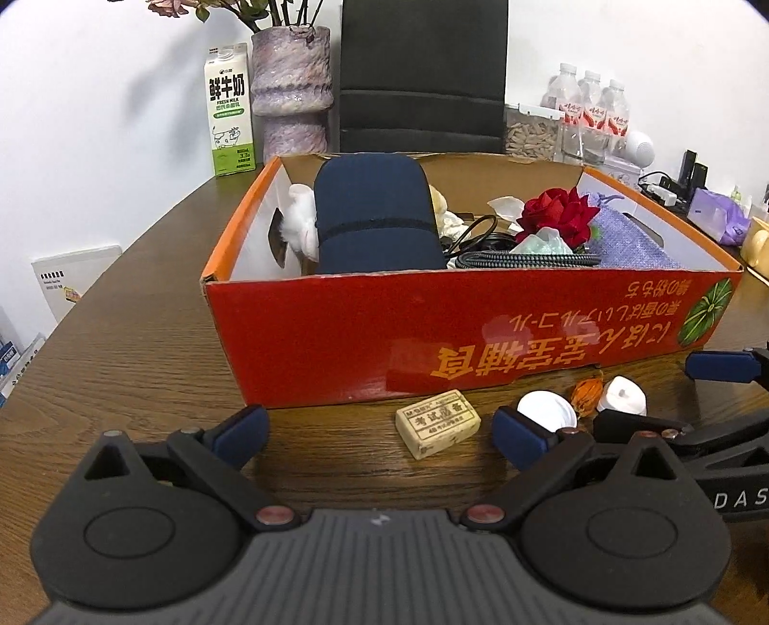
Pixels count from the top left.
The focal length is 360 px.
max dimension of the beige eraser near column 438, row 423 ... 3.4 centimetres.
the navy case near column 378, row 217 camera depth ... 19.4 centimetres.
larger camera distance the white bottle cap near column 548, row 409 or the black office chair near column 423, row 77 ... The black office chair.
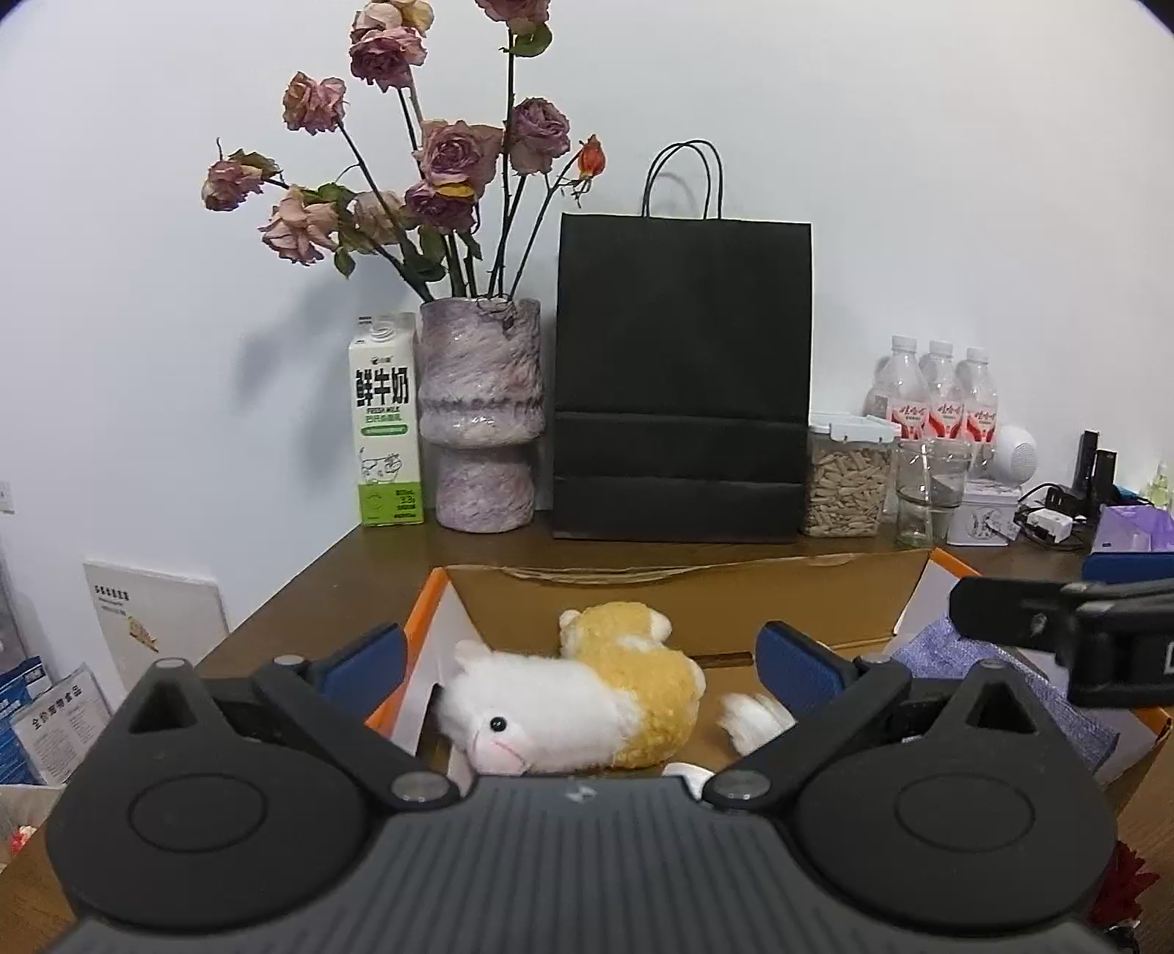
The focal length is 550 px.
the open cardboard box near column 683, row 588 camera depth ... 31.9 centimetres.
